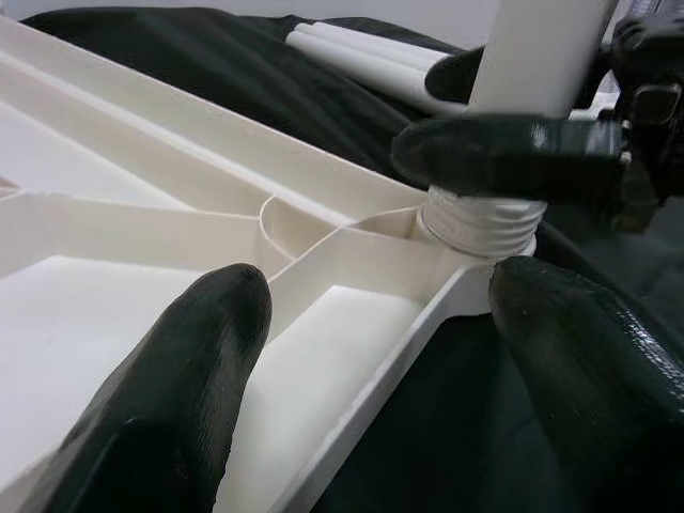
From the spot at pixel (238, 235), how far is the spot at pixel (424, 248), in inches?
3.2 inches
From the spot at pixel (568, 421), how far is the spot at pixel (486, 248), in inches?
4.5 inches
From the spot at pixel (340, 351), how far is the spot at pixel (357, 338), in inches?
0.4 inches
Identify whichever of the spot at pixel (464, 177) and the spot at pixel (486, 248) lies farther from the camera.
The spot at pixel (486, 248)
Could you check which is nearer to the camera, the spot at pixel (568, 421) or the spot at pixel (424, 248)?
The spot at pixel (568, 421)
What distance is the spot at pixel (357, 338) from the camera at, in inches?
6.8 inches
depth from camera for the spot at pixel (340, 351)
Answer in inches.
6.6 inches
